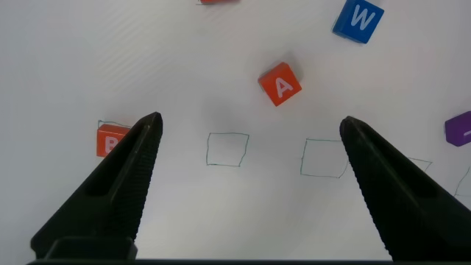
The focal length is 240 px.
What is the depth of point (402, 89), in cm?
25.1
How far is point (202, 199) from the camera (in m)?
0.28
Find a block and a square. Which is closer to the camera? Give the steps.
Block: at (360, 15), depth: about 20.1 cm
Square: at (226, 151), depth: about 25.9 cm
Comparison: 20.1 < 25.9
Answer: block
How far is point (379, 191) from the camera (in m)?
0.09
